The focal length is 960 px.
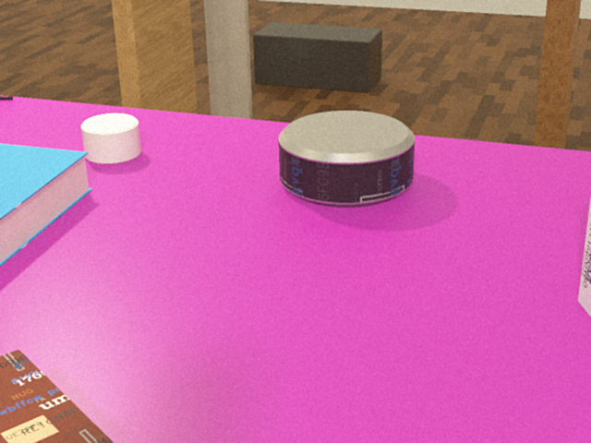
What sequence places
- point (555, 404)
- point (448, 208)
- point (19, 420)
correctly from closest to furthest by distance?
1. point (19, 420)
2. point (555, 404)
3. point (448, 208)

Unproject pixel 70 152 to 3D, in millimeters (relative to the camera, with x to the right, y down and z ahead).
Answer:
(-141, -43, 598)

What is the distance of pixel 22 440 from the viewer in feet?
1.075

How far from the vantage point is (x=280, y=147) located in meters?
0.592

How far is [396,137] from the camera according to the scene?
0.585 metres

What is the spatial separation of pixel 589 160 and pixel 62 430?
1.405 ft

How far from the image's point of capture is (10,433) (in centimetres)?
33.2

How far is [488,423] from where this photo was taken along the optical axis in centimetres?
38.9

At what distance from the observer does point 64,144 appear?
685 millimetres

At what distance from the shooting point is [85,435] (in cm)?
33.0

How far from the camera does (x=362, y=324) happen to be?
1.504 ft

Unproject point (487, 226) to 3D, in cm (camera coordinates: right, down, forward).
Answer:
(11.0, 0.3, 55.1)

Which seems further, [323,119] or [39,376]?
[323,119]

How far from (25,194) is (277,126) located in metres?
0.224

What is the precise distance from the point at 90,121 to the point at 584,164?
1.095ft

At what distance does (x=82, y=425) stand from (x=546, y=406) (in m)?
0.190

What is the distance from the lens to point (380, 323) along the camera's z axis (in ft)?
1.506

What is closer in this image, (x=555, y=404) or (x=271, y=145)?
(x=555, y=404)

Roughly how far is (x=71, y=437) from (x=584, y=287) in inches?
10.18

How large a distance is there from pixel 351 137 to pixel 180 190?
113 mm

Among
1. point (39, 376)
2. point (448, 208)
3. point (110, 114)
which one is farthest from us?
point (110, 114)

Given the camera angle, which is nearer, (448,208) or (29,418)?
(29,418)

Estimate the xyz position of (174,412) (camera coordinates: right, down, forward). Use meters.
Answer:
(-0.051, 0.080, 0.399)
